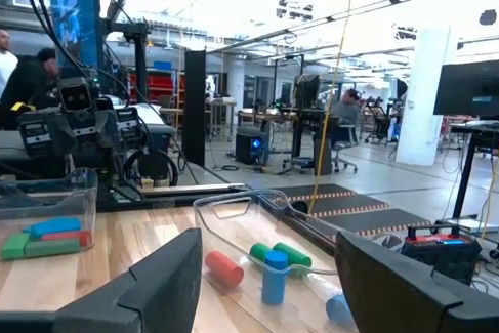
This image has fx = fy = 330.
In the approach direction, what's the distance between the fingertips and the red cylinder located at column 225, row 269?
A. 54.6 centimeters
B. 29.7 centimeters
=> B
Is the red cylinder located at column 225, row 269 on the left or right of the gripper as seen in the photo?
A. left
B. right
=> A
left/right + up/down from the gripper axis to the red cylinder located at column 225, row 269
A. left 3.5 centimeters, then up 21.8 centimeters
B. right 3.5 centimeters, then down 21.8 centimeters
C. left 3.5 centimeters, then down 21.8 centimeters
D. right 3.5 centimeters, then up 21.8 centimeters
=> C
